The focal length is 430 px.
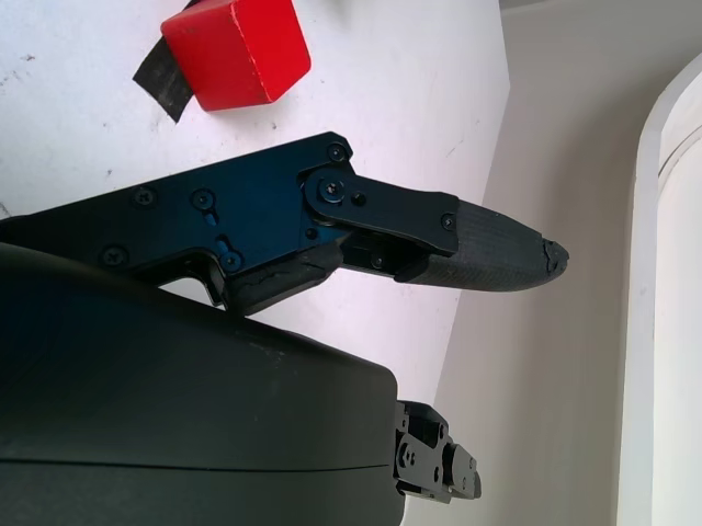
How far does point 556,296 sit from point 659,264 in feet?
0.661

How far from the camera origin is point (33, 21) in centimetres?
16.7

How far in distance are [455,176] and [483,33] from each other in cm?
27.5

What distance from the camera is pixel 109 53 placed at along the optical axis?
193 millimetres

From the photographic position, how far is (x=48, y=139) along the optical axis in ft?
0.576

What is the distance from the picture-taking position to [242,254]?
0.079 metres

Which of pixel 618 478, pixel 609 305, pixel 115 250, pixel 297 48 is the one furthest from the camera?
pixel 609 305

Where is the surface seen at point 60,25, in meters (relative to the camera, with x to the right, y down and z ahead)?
(-0.123, -0.098, 0.175)

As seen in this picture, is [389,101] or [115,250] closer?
[115,250]

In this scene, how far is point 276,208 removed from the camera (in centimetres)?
8.3

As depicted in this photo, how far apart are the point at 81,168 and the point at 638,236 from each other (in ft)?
2.678

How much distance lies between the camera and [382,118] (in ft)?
1.428

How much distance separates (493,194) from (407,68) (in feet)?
2.166

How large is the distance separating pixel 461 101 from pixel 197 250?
0.661 metres

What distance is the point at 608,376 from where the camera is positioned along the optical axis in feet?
2.798

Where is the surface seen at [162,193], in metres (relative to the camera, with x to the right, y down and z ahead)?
(-0.035, -0.013, 0.076)

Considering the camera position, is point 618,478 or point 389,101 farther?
point 618,478

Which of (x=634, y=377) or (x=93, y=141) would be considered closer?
(x=93, y=141)

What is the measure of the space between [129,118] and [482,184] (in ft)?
2.346

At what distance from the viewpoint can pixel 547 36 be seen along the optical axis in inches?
46.80

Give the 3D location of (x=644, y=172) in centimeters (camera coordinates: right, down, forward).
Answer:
(52.4, -16.9, 78.8)

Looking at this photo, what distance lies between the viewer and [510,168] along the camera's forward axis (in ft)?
3.560

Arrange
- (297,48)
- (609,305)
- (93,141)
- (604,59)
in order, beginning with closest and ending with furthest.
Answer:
(93,141) → (297,48) → (609,305) → (604,59)
